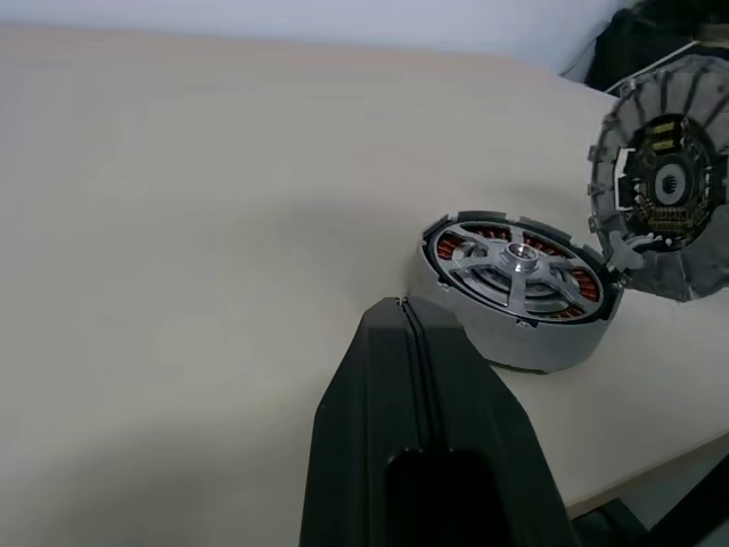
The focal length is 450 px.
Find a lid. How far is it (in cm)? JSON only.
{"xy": [658, 188], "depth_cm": 16.2}
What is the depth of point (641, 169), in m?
0.17
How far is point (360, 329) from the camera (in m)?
0.08
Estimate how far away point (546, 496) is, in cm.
5.7
